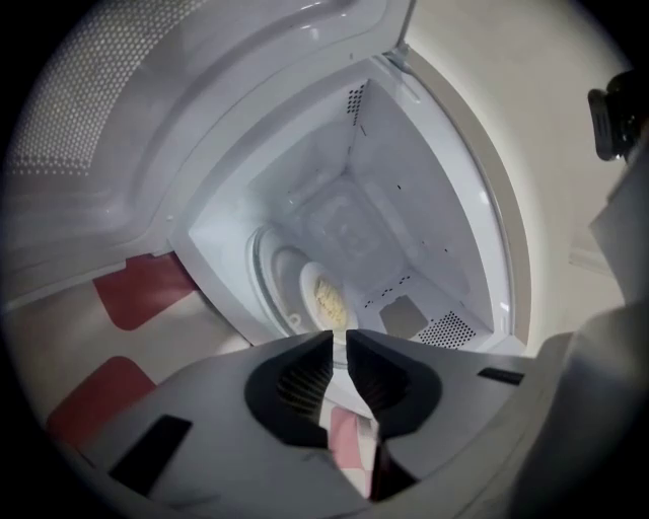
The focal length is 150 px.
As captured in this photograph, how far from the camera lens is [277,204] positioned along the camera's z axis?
0.805 feet

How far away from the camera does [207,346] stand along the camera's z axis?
93 mm

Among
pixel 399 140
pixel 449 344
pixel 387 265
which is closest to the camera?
pixel 399 140

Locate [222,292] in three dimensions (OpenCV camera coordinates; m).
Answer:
(-0.084, 0.028, 0.103)

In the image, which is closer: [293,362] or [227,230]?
[293,362]

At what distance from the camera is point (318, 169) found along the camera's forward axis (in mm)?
242

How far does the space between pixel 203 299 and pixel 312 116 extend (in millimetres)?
171

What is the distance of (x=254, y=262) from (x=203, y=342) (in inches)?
3.32

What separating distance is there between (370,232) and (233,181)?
291mm

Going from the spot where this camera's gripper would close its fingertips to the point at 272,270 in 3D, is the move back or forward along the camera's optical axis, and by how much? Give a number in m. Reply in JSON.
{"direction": "forward", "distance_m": 0.047}

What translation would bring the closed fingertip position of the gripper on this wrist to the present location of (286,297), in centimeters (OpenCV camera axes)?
(-5.3, -1.2, 4.0)

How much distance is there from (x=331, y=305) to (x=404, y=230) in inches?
7.83

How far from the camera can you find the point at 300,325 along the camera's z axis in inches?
5.59

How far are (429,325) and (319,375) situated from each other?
202 mm

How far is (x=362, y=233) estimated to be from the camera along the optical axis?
13.28 inches

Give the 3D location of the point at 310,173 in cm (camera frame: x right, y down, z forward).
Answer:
(-3.4, -14.1, 23.9)

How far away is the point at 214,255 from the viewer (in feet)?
0.346

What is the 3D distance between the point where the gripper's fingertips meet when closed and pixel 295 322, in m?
0.052

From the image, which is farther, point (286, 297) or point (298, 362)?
point (286, 297)

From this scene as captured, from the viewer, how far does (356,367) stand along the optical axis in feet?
0.293

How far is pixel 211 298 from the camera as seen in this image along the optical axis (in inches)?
4.12

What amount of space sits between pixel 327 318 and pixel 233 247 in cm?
12.9

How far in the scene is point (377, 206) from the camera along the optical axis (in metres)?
0.298

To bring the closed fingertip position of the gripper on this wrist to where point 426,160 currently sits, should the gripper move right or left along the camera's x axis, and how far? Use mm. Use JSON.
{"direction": "right", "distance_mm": 61}

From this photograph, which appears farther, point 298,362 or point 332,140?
point 332,140

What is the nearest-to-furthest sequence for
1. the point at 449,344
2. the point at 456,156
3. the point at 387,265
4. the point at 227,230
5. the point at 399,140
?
the point at 456,156 < the point at 399,140 < the point at 227,230 < the point at 449,344 < the point at 387,265

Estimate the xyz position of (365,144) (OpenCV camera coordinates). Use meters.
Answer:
(0.041, -0.132, 0.154)
